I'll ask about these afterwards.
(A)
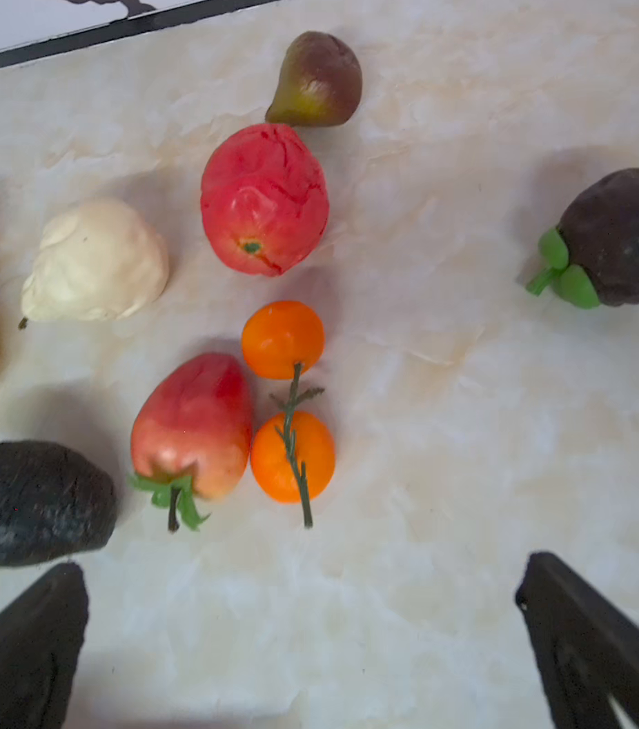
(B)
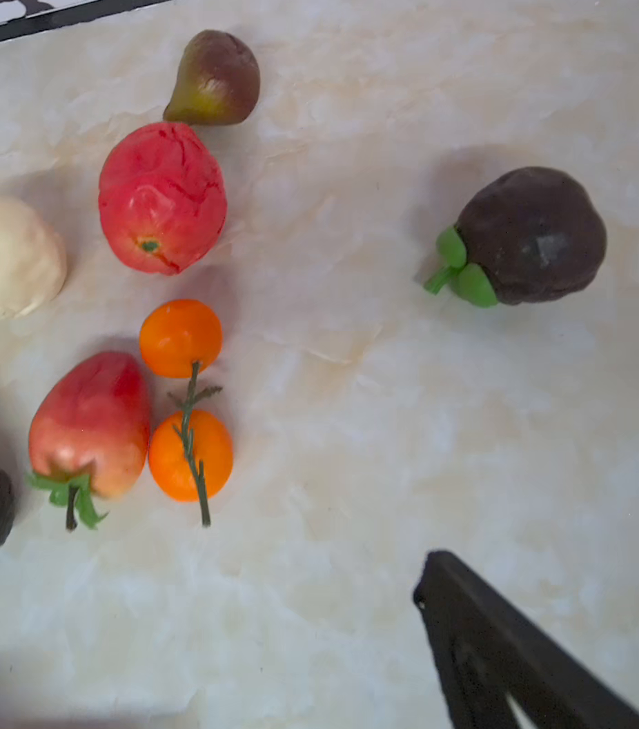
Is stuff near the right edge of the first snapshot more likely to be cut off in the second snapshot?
no
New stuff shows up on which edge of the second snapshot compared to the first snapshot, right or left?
right
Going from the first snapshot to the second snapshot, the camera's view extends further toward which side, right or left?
right
